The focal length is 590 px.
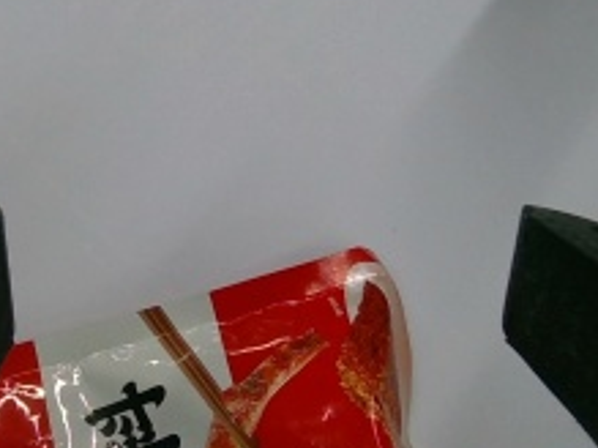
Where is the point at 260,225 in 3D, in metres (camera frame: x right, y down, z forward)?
(-0.015, 0.000, 0.218)

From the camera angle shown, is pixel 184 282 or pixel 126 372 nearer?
pixel 126 372

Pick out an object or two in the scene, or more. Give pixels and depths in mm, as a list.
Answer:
- red bag (258, 422): 168 mm

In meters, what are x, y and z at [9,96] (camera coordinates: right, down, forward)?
(-0.122, -0.054, 0.232)

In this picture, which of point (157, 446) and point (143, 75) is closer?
point (157, 446)

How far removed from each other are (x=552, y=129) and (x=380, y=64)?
0.071 metres

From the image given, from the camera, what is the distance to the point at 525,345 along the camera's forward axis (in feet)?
0.330

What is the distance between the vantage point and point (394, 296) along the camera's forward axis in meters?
0.197

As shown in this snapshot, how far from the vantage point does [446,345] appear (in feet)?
0.675

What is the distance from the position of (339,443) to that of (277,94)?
0.460 ft

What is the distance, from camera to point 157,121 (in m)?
0.234

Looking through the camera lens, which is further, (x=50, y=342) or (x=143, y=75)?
(x=143, y=75)

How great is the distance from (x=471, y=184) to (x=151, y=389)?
139mm

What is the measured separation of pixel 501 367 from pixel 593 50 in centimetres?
14.9

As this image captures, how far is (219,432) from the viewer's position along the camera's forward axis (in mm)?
168

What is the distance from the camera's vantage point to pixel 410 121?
0.806 feet

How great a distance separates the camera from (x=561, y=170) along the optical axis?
9.54 inches

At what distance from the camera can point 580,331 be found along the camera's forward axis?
0.089 metres
